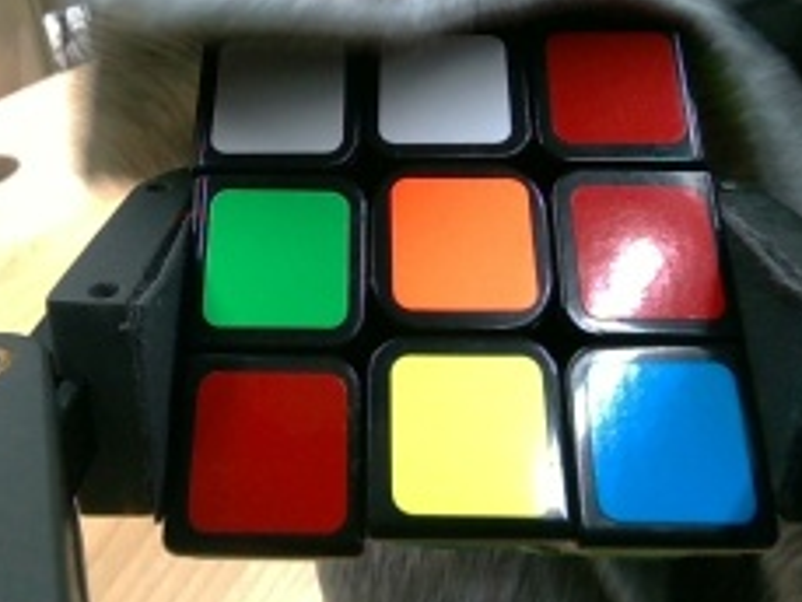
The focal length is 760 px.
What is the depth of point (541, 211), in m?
0.09
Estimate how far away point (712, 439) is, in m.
0.08
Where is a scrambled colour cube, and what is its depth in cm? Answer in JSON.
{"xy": [467, 288], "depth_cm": 8.6}
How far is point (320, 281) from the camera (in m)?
0.09
